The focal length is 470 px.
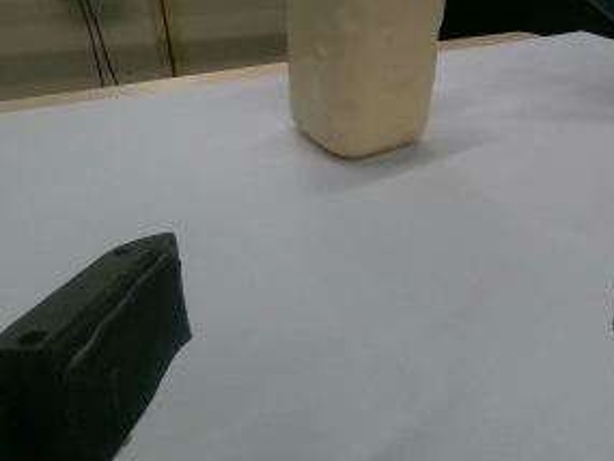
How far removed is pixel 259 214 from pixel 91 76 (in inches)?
50.96

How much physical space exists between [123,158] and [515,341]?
0.261 m

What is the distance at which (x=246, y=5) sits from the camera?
1473 millimetres

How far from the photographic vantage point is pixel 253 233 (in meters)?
0.249

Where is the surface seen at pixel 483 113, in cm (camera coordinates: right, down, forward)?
(15.1, -10.1, 38.5)

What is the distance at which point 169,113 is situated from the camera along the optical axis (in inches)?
14.97

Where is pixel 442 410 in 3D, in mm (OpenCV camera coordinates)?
(48, 64, 163)

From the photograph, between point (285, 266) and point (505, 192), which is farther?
point (505, 192)

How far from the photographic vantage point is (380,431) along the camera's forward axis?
158mm

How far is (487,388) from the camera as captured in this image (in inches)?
6.67

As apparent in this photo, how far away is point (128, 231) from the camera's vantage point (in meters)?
0.252

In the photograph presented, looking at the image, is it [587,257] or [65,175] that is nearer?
[587,257]

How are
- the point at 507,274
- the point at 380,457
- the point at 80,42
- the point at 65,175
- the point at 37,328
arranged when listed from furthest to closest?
the point at 80,42 → the point at 65,175 → the point at 507,274 → the point at 380,457 → the point at 37,328

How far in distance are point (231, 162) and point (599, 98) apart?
35.3 centimetres

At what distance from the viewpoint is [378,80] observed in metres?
0.279

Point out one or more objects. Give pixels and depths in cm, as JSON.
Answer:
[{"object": "cup", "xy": [363, 57], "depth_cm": 26.7}]

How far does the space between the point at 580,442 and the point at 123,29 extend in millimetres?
1464

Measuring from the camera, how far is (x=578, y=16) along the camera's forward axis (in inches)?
43.33
